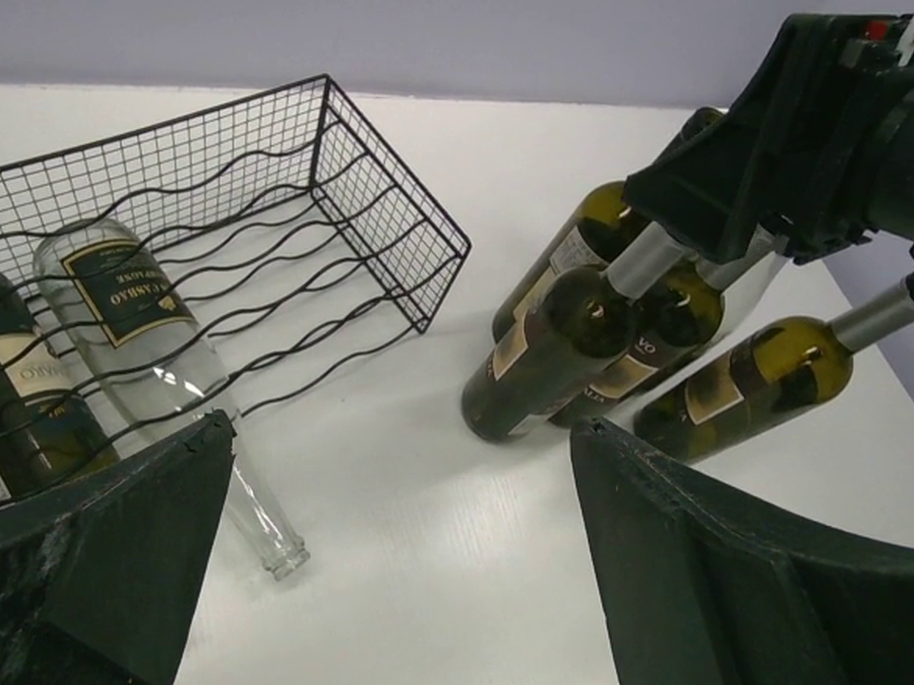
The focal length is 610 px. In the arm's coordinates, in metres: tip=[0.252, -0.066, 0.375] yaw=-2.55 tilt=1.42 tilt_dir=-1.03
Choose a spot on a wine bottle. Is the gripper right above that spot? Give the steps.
Wine bottle: pixel (5, 400)
Going straight down, the gripper lands at: (273, 621)
Offset right in the image ~ -0.188 m
Offset up in the image ~ 0.111 m
Image right, in the arm's axes = (cos(yaw), sin(yaw)) = (cos(-2.55), sin(-2.55)) = (-0.830, -0.558)
Image up, in the arm's axes = (-sin(yaw), cos(yaw)) = (0.558, -0.830)
Move = offset right * image right + offset up * image up = -0.188 * (-0.830, -0.558) + 0.111 * (0.558, -0.830) = (0.218, 0.013) m
Target = tip + move = (0.252, -0.066) + (0.218, 0.013) = (0.470, -0.053) m
Distance to move = sqrt(0.218**2 + 0.013**2) = 0.218 m
Lined up (within 0.02 m)? 0.218 >= 0.02, so no
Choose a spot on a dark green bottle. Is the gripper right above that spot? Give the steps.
Dark green bottle: pixel (680, 308)
Going straight down, the gripper lands at: (273, 621)
Offset right in the image ~ 0.243 m
Offset up in the image ~ 0.190 m
Image right, in the arm's axes = (cos(yaw), sin(yaw)) = (cos(-2.55), sin(-2.55)) = (-0.830, -0.558)
Image up, in the arm's axes = (-sin(yaw), cos(yaw)) = (0.558, -0.830)
Move = offset right * image right + offset up * image up = 0.243 * (-0.830, -0.558) + 0.190 * (0.558, -0.830) = (-0.096, -0.293) m
Target = tip + move = (0.252, -0.066) + (-0.096, -0.293) = (0.156, -0.359) m
Distance to move = sqrt((-0.096)**2 + (-0.293)**2) = 0.308 m
Lined up (within 0.02 m)? 0.308 >= 0.02, so no
